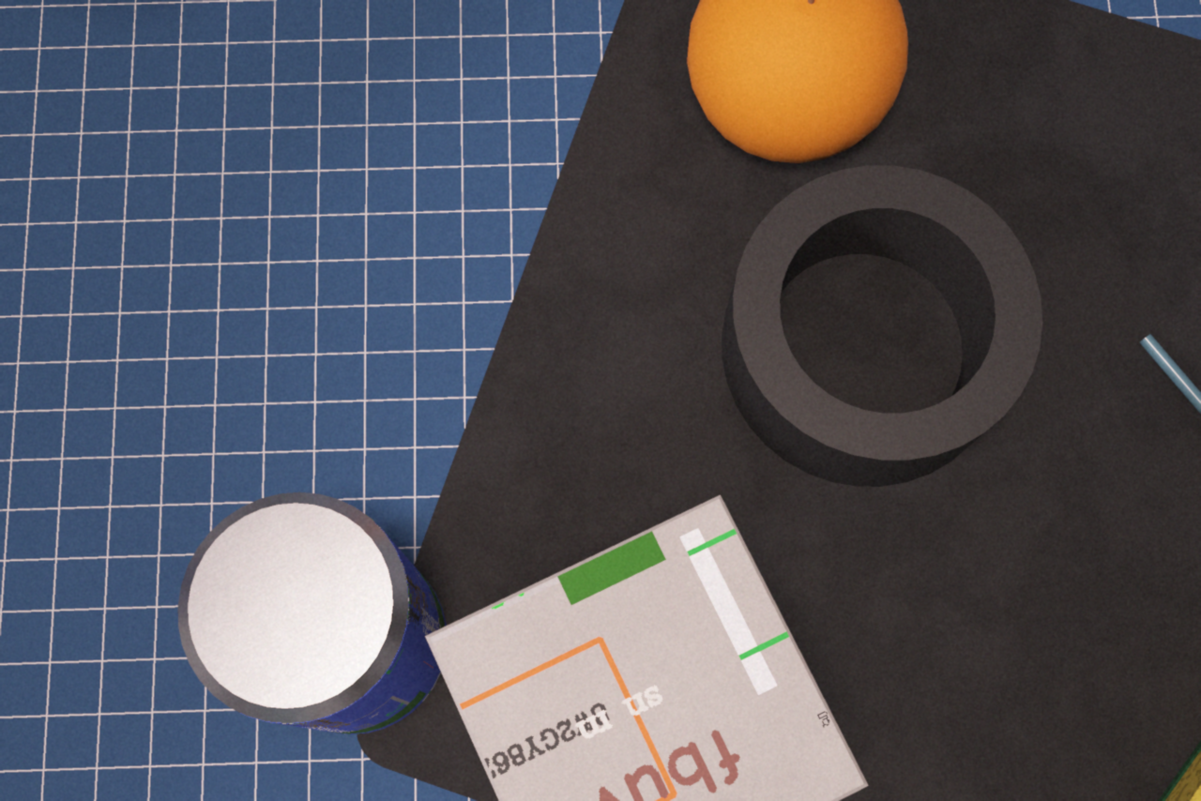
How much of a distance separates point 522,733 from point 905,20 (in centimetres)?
38.5

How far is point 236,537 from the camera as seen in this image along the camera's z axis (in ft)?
1.378

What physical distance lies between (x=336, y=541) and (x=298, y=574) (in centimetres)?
1.4

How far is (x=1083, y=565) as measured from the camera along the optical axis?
542 mm

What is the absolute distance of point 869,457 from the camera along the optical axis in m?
0.502

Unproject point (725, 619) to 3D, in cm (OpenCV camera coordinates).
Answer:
(2.8, 4.9, 32.7)

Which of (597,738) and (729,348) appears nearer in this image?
(597,738)

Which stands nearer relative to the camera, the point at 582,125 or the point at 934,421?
the point at 934,421

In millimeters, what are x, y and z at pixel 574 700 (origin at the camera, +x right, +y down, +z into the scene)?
(-6, 66, 323)

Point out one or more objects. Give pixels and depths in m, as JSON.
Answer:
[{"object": "can", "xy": [309, 617], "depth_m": 0.414}, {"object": "box", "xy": [646, 679], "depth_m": 0.324}]

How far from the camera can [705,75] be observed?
0.535 m

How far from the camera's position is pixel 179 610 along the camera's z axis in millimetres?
418

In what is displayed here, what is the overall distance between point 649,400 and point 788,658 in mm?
239

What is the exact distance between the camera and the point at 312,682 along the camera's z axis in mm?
410

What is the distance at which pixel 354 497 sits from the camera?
0.547m

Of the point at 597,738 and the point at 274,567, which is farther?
the point at 274,567

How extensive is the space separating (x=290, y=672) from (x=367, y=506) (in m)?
0.141

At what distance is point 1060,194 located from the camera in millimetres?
578
